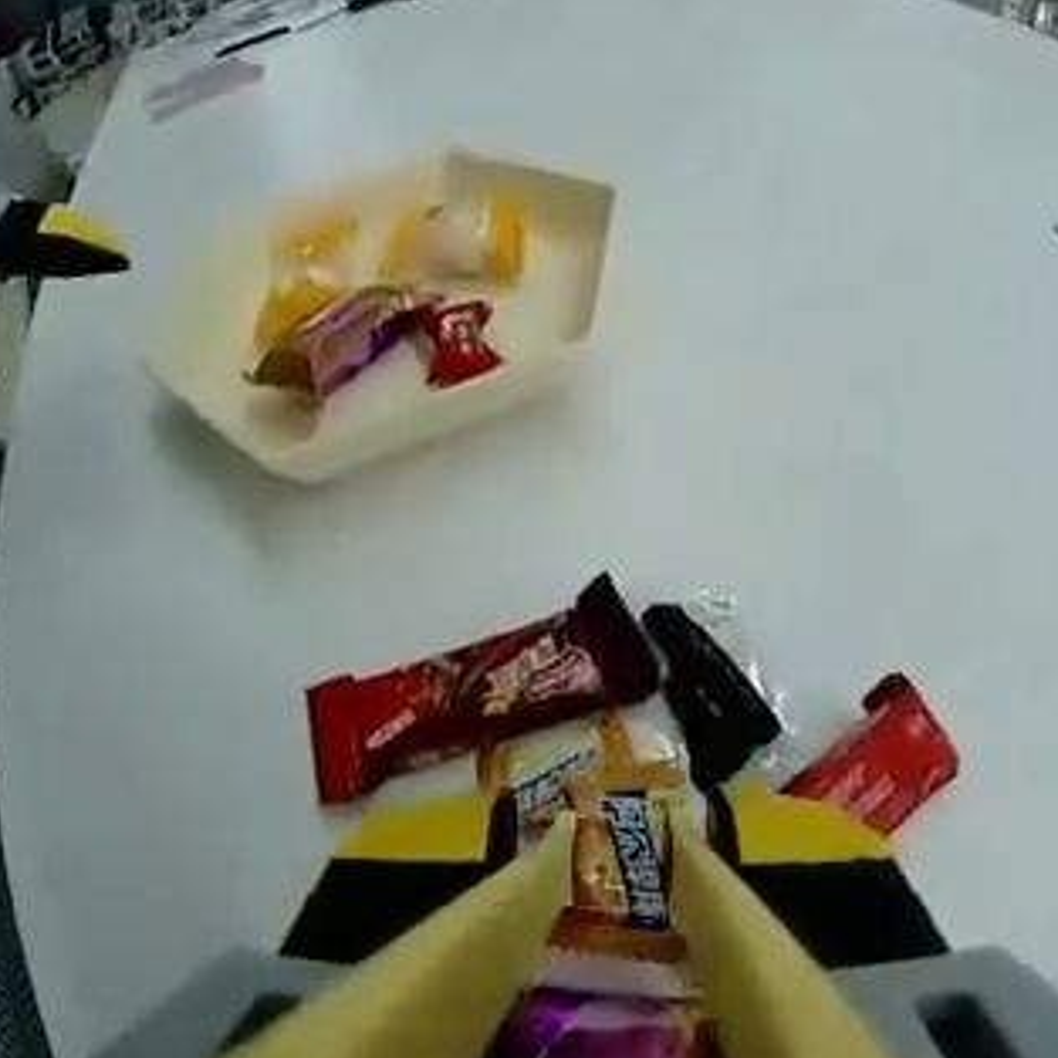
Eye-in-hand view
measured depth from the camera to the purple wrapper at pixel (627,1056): 11.6 centimeters
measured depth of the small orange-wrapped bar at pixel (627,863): 11.5 centimeters
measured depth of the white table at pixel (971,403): 25.8 centimeters
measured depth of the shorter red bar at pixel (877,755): 16.0 centimeters
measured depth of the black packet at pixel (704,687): 18.0 centimeters
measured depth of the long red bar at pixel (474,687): 18.0 centimeters
